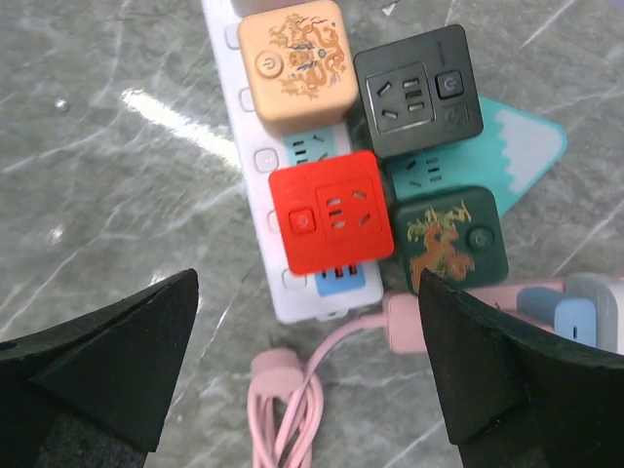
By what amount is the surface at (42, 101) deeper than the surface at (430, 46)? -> Approx. 8.1 cm.
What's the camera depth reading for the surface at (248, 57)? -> Approx. 19.9 cm.
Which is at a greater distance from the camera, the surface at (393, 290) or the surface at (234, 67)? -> The surface at (393, 290).
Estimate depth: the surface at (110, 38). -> Approx. 27.8 cm.
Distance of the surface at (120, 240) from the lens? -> Approx. 29.0 cm.
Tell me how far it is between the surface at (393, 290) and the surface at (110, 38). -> Approx. 28.4 cm.
